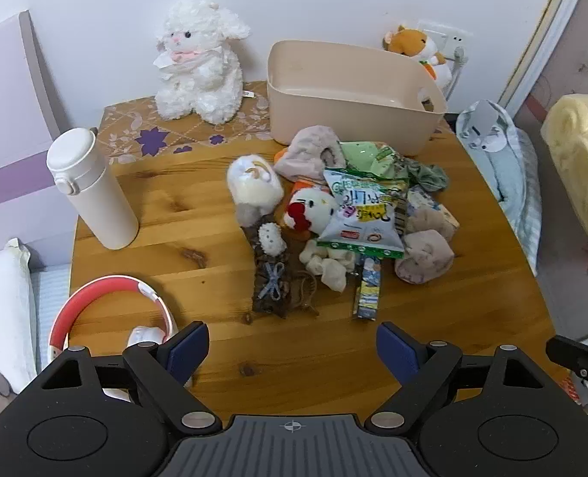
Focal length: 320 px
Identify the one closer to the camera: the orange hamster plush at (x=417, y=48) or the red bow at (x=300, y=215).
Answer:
red bow
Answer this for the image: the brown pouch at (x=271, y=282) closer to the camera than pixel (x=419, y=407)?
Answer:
Nope
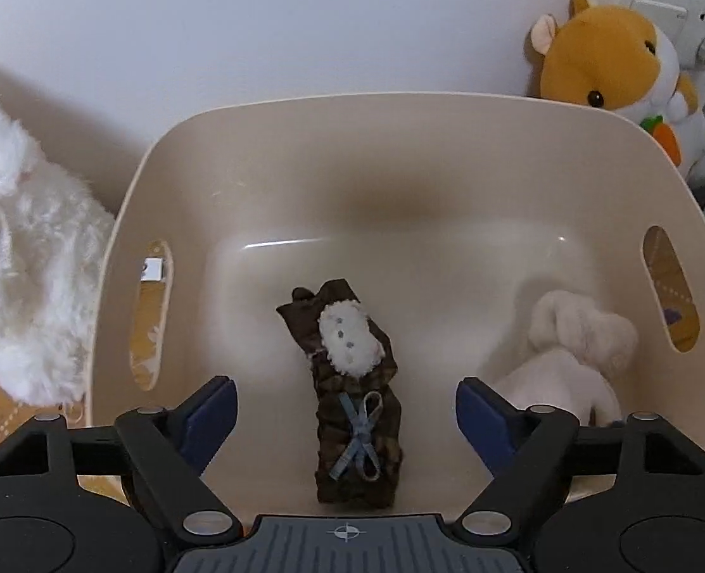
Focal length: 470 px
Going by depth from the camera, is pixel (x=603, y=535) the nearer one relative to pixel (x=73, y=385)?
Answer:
Yep
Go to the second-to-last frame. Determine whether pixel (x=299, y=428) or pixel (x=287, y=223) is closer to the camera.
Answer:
pixel (x=299, y=428)
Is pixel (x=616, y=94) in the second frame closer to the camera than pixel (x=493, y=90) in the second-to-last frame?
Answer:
Yep
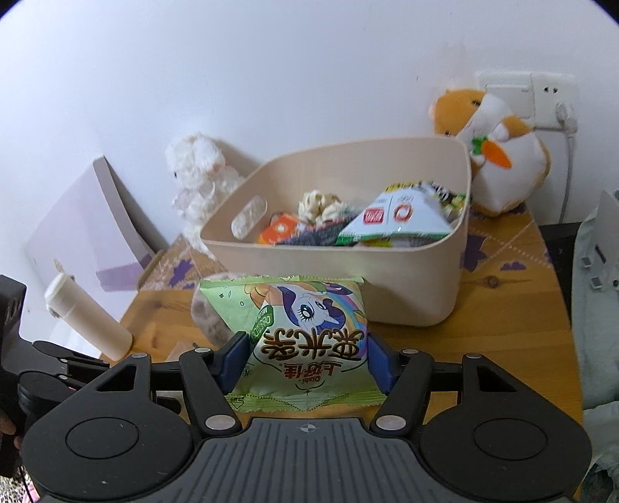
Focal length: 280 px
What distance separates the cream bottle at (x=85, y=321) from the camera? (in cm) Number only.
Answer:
36.0
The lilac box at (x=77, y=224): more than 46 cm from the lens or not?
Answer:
Yep
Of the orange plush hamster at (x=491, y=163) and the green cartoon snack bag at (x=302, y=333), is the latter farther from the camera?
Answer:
Nope
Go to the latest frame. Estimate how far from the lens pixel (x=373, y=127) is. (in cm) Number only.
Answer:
38.6
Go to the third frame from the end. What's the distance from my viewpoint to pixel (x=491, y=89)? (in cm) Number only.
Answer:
68.1
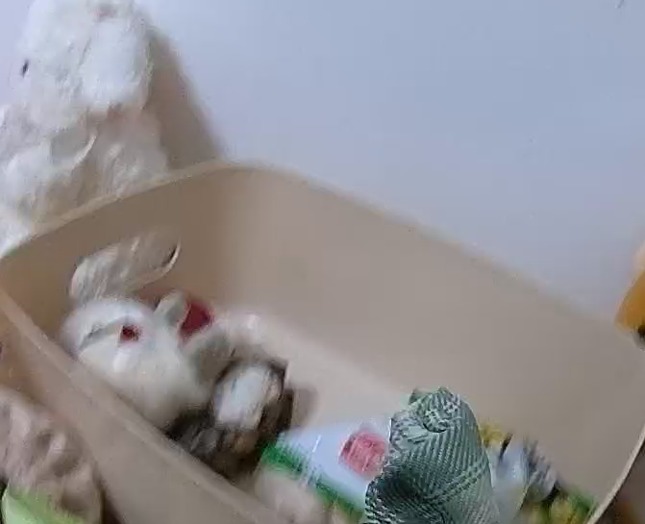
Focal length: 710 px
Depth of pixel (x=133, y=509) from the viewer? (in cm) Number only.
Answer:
29.2
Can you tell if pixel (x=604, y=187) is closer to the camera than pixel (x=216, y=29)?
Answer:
Yep
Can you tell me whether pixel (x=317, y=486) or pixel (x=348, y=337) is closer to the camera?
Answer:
pixel (x=317, y=486)
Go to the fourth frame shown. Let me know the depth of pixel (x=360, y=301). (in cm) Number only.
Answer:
42.9
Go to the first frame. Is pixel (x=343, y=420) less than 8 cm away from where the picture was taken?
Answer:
Yep
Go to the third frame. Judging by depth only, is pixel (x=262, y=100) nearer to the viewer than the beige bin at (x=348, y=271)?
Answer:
Nope
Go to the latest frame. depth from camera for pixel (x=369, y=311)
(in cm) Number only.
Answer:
42.7
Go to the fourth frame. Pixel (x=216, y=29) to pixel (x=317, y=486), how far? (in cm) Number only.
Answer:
33.8
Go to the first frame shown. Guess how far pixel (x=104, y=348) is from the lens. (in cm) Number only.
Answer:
32.8
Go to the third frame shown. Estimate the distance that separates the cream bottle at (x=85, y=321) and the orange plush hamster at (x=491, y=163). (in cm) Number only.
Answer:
61.1
